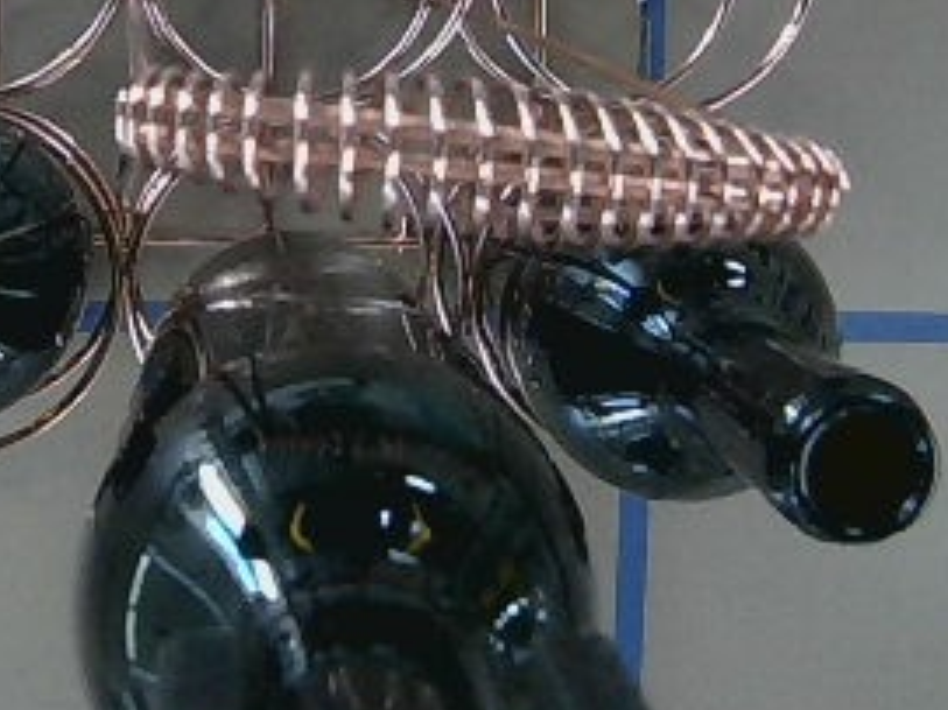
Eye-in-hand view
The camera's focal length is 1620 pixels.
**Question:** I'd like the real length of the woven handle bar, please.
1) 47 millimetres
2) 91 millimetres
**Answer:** 2

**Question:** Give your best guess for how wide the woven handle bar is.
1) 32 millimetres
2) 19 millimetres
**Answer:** 2

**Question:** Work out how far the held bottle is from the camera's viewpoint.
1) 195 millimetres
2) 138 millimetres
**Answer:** 1

